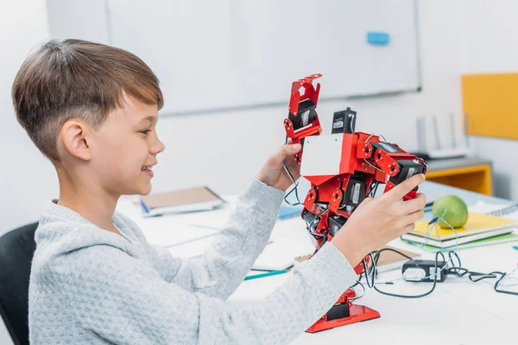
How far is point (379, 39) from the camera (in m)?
3.412
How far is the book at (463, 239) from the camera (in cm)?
148.1
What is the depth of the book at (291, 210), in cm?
191.9
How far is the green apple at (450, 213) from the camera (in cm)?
151.6
